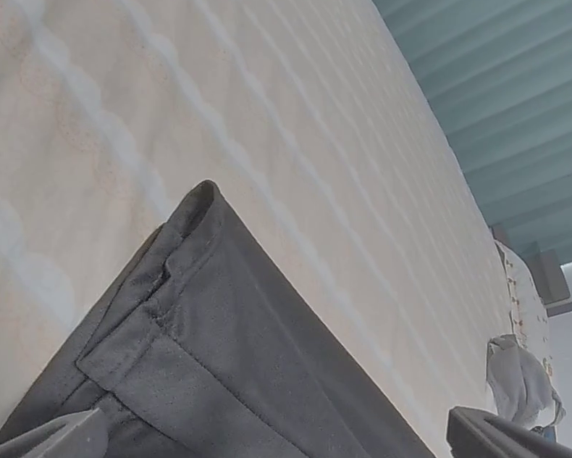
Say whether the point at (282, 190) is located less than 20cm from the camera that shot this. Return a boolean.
False

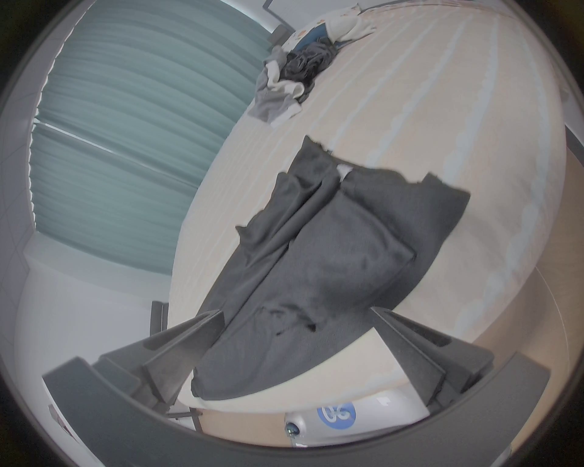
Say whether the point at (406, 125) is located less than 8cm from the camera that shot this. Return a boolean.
False

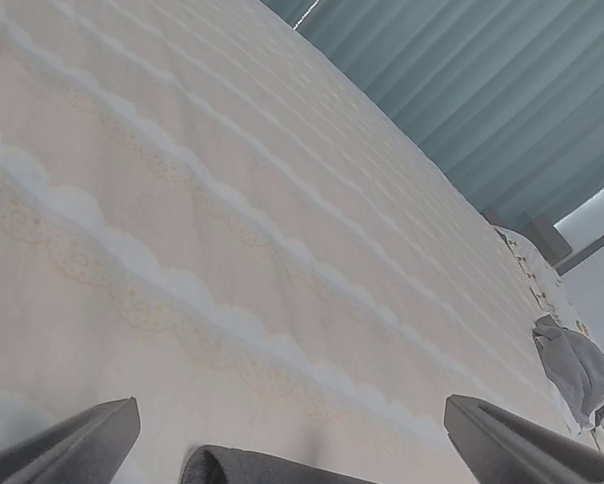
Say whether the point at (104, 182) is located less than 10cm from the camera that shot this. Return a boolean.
False

